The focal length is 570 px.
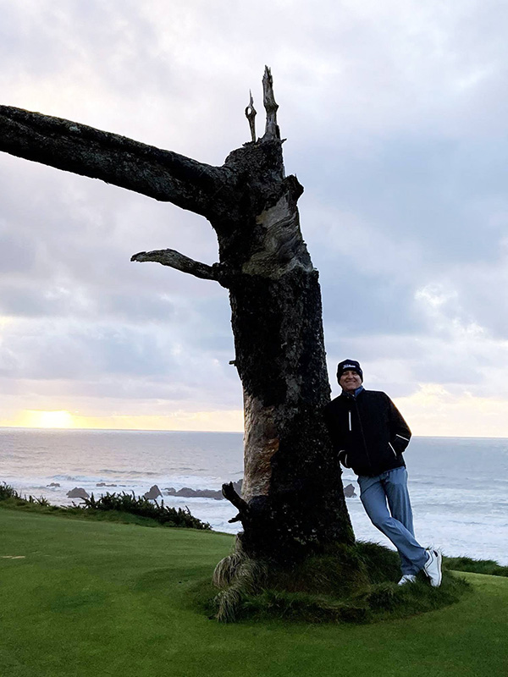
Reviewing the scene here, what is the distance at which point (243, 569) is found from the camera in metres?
4.88

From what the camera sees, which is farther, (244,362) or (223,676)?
(244,362)

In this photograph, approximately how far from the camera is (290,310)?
17.4ft

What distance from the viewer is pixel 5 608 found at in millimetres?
4758

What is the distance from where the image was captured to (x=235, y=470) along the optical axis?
79000 millimetres

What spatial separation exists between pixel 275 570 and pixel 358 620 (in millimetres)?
852

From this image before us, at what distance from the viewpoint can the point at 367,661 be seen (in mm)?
3609

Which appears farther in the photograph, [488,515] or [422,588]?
[488,515]

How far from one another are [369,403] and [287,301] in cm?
119

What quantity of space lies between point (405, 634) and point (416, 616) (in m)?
0.39

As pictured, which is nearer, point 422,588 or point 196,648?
point 196,648

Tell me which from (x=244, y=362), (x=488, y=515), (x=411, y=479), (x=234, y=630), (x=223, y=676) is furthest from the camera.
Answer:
(x=411, y=479)

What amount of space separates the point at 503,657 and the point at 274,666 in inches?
58.8

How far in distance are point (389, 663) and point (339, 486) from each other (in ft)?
5.95

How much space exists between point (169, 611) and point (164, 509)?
25.9ft

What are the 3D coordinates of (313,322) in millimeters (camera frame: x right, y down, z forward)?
(564, -148, 5387)

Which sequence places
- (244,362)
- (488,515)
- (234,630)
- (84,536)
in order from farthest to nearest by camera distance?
(488,515) > (84,536) > (244,362) > (234,630)

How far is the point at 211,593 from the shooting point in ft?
16.0

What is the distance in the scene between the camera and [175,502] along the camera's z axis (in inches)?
1570

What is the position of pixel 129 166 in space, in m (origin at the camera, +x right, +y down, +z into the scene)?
(-1.08, -1.49, 4.92)

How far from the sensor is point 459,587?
5.06m

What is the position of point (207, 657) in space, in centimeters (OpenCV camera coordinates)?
(-30, 206, 369)

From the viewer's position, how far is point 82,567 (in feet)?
19.3
